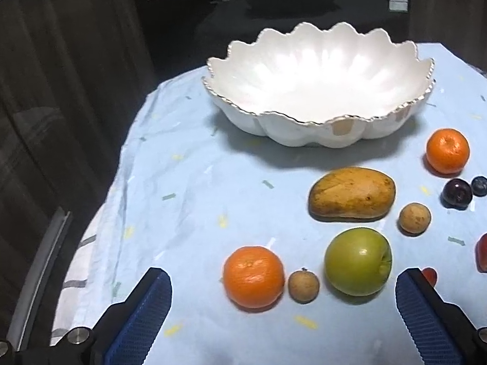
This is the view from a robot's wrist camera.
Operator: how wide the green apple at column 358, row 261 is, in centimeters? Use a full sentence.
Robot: The span of the green apple at column 358, row 261 from edge to edge is 4.7 cm.
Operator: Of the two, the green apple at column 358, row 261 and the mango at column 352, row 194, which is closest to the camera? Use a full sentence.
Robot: For the green apple at column 358, row 261 versus the mango at column 352, row 194, closer to the camera is the green apple.
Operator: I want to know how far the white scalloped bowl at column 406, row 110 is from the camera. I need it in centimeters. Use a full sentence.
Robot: The depth of the white scalloped bowl at column 406, row 110 is 27.8 cm.
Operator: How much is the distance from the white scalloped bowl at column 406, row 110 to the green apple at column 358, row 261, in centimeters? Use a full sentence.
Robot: The Euclidean distance from the white scalloped bowl at column 406, row 110 to the green apple at column 358, row 261 measures 16.1 cm.
